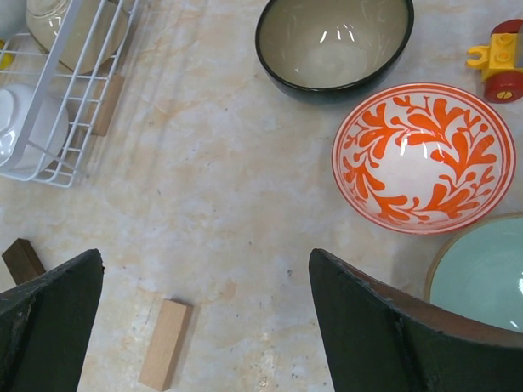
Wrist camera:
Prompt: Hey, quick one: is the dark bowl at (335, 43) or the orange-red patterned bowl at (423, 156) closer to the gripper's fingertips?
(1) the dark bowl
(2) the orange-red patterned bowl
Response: (2)

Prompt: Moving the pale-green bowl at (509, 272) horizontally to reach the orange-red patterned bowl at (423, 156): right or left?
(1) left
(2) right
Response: (1)

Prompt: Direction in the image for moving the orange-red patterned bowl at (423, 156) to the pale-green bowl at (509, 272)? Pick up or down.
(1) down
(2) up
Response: (1)

